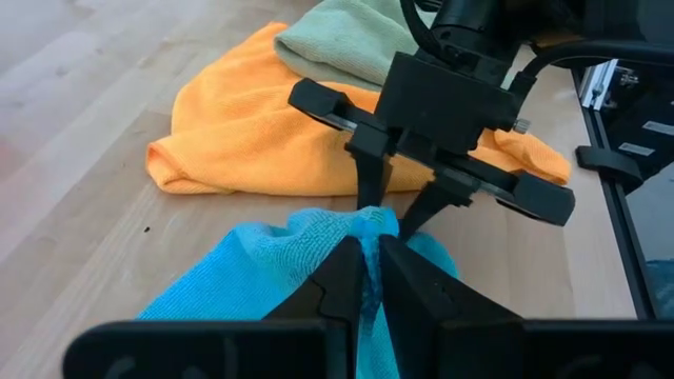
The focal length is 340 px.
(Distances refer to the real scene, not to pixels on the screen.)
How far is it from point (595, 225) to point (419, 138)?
0.20 metres

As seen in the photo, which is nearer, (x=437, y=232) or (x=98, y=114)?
(x=437, y=232)

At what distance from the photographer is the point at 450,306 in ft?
0.20

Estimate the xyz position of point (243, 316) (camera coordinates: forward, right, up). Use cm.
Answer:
(17.2, -4.9, -6.3)

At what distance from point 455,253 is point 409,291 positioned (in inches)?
7.68

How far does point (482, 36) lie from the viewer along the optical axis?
188 millimetres

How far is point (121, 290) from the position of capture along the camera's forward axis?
0.699ft

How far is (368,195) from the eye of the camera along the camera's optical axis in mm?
225

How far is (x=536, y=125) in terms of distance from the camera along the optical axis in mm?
354

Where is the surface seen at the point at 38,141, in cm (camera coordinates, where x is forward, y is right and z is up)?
(27.5, -24.5, 4.1)

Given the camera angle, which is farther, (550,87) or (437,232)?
(550,87)

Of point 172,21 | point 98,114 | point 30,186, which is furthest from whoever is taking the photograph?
point 172,21

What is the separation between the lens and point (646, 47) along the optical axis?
0.478ft

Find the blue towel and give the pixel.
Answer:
(368, 234)

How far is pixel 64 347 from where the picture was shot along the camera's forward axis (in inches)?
7.53

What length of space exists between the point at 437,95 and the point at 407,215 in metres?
0.09

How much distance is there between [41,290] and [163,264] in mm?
70

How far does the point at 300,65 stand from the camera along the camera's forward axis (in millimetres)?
337
